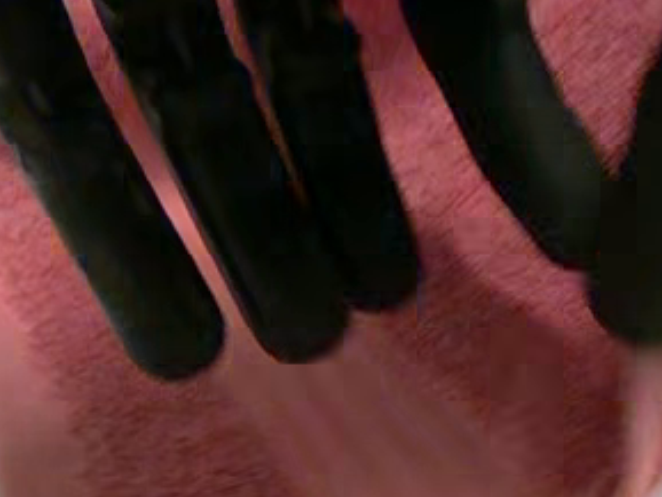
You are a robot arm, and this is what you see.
the surface at x=347, y=477 camera range (centimetres): 15.9
the surface at x=202, y=484 camera range (centimetres): 16.3
the surface at x=145, y=443 camera range (centimetres): 17.3
the surface at x=434, y=445 camera range (centimetres): 16.2
